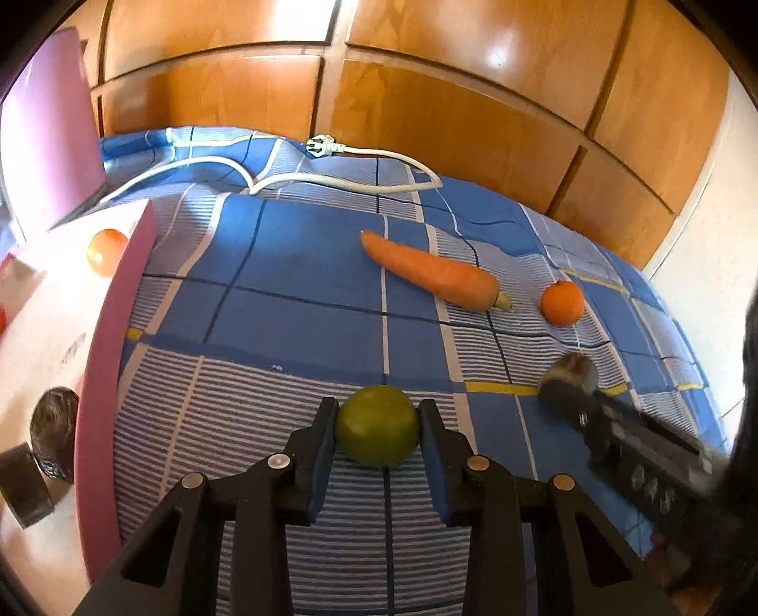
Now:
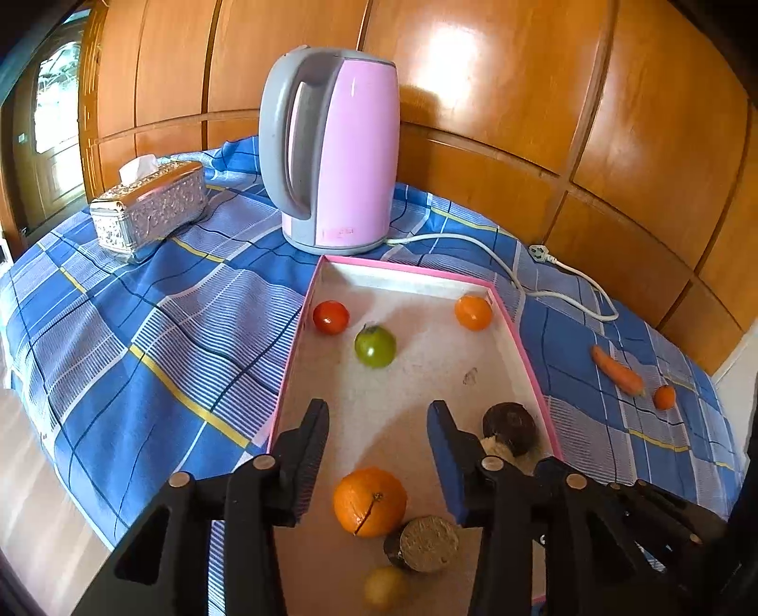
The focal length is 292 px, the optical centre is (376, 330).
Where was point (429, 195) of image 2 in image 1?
[168, 131]
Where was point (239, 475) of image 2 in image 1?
on the gripper
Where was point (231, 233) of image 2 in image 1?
out of view
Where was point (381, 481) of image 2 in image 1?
out of view
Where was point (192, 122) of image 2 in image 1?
out of view
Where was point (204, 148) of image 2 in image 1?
out of view
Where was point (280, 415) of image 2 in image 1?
out of view
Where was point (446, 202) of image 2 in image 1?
[187, 130]
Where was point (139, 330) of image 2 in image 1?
out of view
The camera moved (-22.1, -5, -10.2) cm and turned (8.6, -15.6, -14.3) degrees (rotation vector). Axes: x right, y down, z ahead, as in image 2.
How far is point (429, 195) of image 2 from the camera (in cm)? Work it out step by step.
In image 1: (168, 131)
Lens distortion: too large to triangulate
Depth ≈ 44.7 cm
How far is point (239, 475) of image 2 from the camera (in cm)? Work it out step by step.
In image 1: it moves with the camera, so can't triangulate
Depth ≈ 6.8 cm
